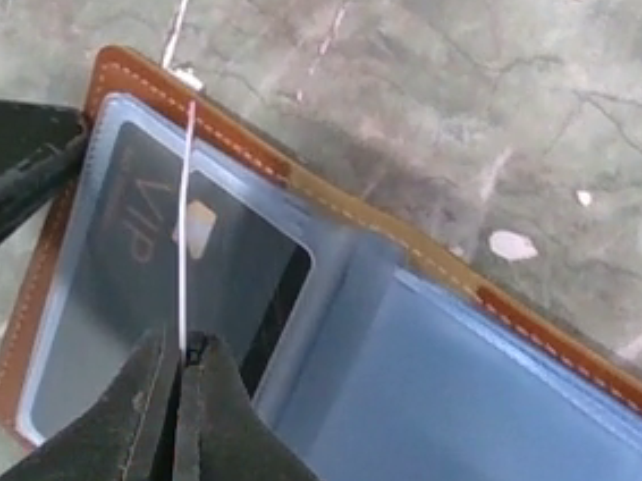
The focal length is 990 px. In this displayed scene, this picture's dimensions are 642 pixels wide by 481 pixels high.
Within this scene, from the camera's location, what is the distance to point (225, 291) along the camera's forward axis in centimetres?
19.8

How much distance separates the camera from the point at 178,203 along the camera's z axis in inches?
7.93

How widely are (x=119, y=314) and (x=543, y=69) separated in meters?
0.105

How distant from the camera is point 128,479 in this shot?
87mm

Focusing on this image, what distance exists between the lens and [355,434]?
0.628 ft

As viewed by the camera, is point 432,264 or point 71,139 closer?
point 432,264

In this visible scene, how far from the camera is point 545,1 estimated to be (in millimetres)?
166

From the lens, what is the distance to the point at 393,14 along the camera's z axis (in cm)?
18.1

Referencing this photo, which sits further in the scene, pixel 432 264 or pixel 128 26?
pixel 128 26

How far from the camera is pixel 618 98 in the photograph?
0.534 ft

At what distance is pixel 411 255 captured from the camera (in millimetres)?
183

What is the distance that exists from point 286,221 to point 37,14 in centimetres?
8.9

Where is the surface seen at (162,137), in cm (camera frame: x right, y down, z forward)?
(-3.3, -2.1, 20.2)

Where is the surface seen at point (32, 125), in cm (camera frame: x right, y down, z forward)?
(-6.3, -2.5, 20.8)

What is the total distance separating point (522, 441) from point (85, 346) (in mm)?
103

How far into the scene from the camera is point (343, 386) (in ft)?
0.629

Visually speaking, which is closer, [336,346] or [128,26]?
[336,346]

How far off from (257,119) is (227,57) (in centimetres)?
1.4

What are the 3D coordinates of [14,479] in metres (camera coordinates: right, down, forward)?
(-0.028, 0.021, 0.086)

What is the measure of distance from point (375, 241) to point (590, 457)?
5.2cm

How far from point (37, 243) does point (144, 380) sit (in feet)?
0.422
